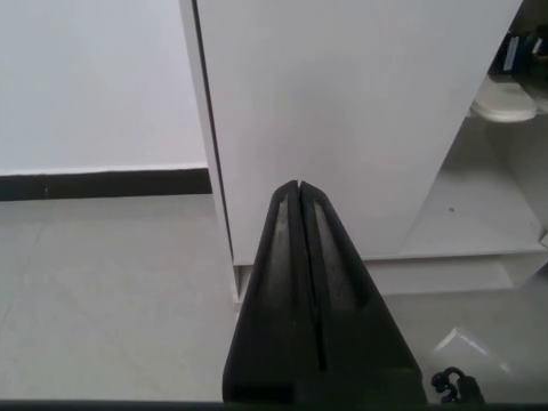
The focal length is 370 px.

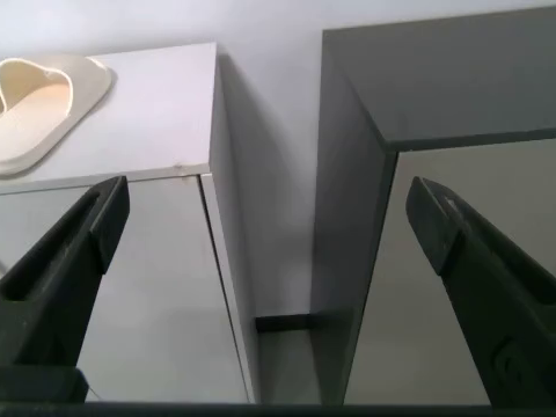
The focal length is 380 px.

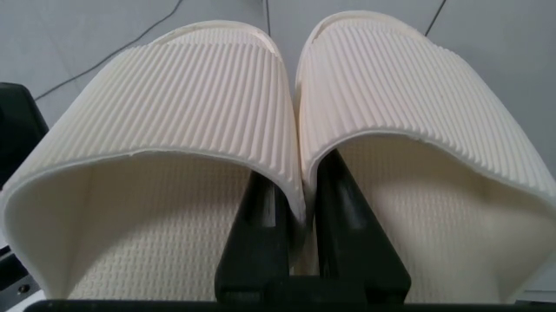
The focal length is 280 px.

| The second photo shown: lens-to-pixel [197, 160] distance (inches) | 13.5 |
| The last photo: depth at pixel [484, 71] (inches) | 15.8 |
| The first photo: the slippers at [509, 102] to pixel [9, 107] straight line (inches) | 25.8 |
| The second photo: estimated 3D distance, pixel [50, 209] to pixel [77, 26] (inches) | 10.4 |
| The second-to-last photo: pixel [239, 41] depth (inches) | 20.5 |
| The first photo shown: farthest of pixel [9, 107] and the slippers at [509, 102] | pixel [9, 107] |
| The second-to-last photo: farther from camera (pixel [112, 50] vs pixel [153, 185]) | pixel [112, 50] |
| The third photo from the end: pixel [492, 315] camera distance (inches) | 22.8 |
